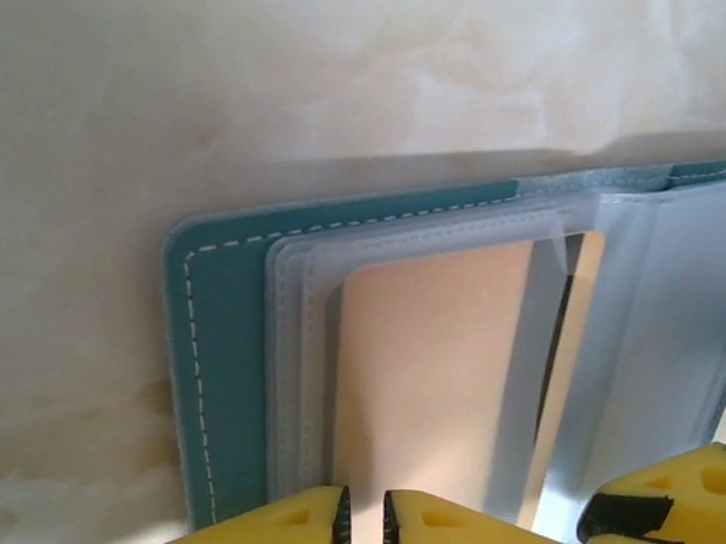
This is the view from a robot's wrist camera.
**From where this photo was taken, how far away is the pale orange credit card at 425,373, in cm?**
Somewhere near 10 cm.

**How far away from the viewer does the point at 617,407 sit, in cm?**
I'd say 14 cm.

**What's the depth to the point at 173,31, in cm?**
The point at 173,31 sits about 7 cm away.

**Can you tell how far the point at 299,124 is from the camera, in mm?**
The depth is 78 mm.

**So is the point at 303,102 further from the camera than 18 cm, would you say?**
nope

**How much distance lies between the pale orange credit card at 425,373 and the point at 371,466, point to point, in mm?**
That's roughly 19 mm.

